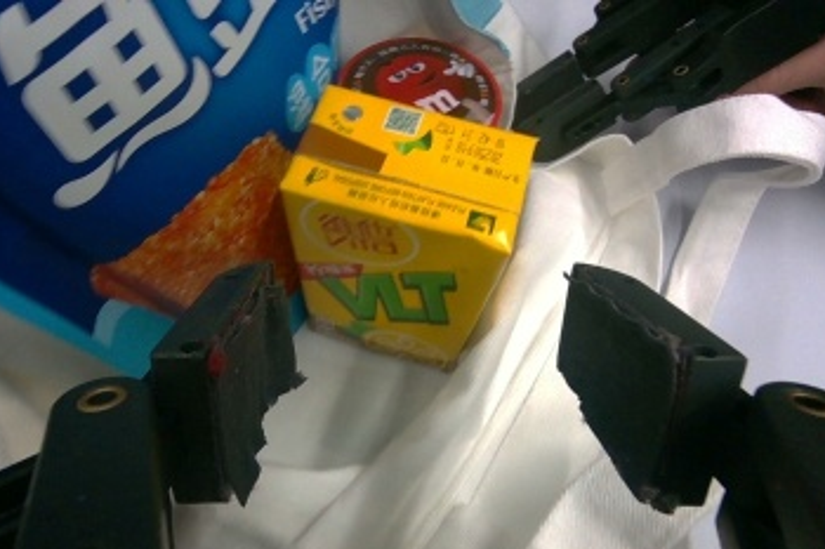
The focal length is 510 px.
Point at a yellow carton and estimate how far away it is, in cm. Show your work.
Position in the image: (404, 187)
Endpoints: (283, 199), (507, 257)
Span in pixels = √((507 − 283)² + (257 − 199)²) = 231 px
Physical span ≈ 6.2 cm
Distance = focal length × physical span ÷ span in pixels = 510 × 6.2 ÷ 231 = 13.7 cm
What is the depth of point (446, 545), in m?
0.14
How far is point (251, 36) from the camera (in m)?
0.13
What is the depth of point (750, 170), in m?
0.22
